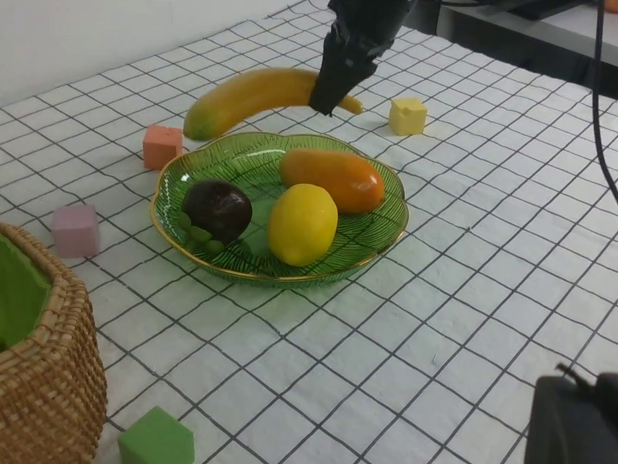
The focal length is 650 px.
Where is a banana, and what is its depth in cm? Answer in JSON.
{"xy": [270, 88], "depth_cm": 64.6}
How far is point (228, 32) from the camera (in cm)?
110.3
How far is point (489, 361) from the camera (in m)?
0.561
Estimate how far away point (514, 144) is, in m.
0.873
